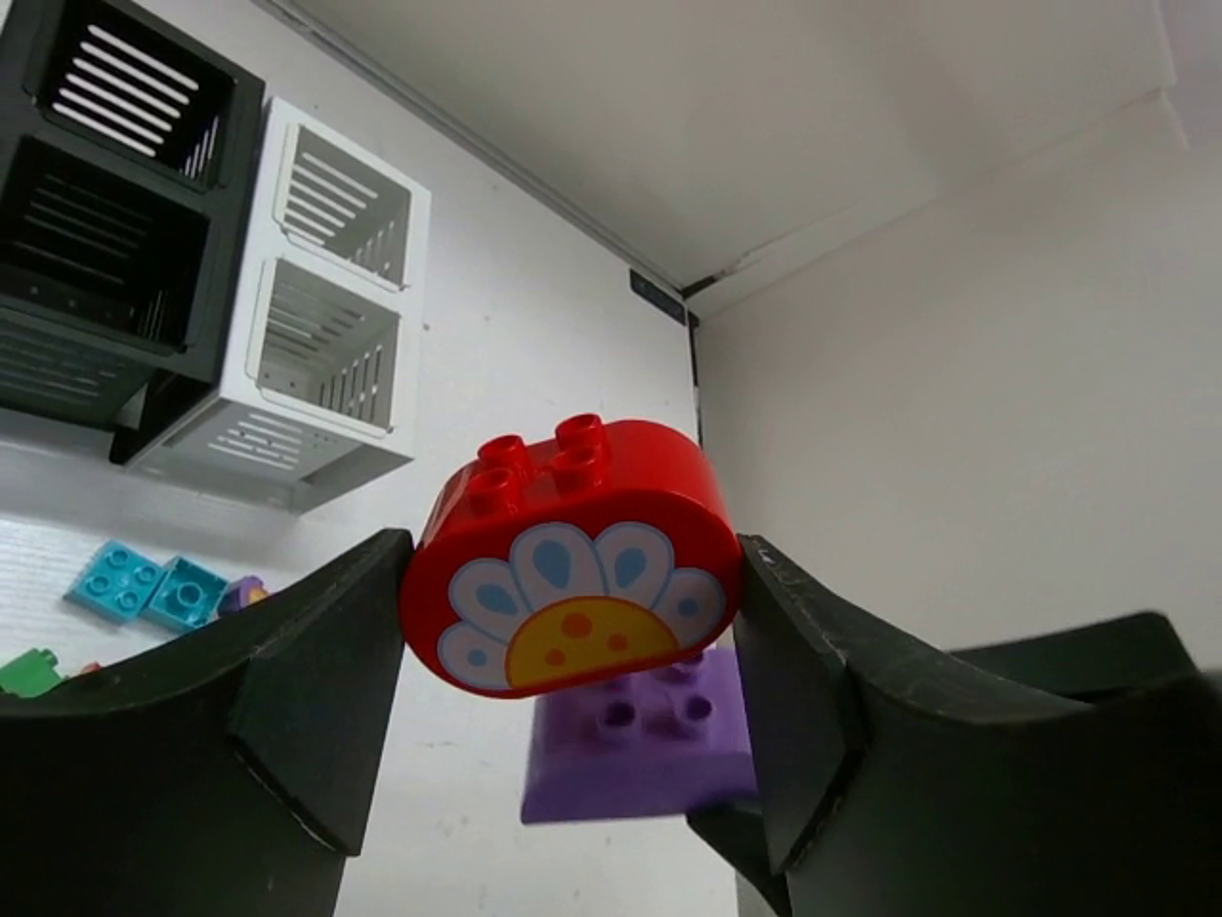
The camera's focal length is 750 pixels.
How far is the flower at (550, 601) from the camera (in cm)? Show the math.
Real size ~ 4.4 cm
Opposite edges: (463, 621), (702, 569)
Size in pixels = sqrt((702 - 463)**2 + (621 - 569)**2) = 245 px
Depth = focal length * real size / size in pixels = 750 * 4.4 / 245 = 13.5 cm
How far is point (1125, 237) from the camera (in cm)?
70.2
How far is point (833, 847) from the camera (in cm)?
8.2
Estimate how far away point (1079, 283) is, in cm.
72.0
